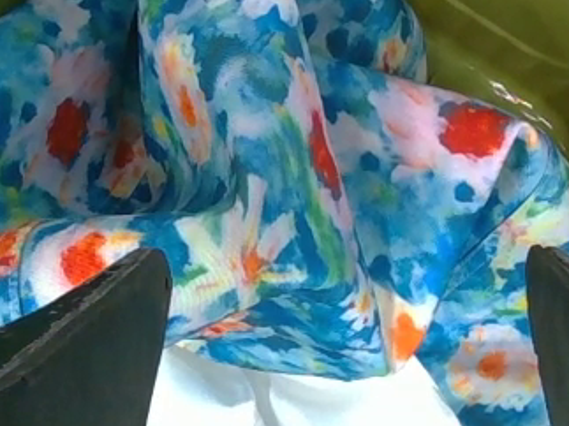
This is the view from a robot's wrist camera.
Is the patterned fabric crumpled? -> Yes, it's crumpled.
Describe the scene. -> A crumpled fabric with a blue, white, green and red-orange floral pattern fills most of the view. Two dark gripper fingers reach in from the left and right edges. Something plain white lies at the bottom, and a shiny olive-green surface shows at the top right.
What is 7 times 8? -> 7 times 8 is 56.
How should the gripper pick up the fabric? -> Pinch a raised fold gently.
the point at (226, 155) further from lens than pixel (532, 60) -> No.
